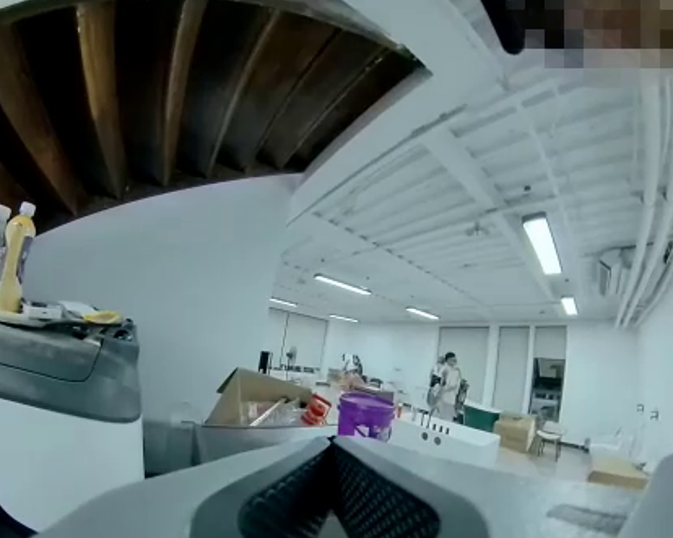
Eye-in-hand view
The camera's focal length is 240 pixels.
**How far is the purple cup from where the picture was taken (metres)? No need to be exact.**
0.6 meters

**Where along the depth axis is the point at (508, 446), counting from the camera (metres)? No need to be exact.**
3.1 meters

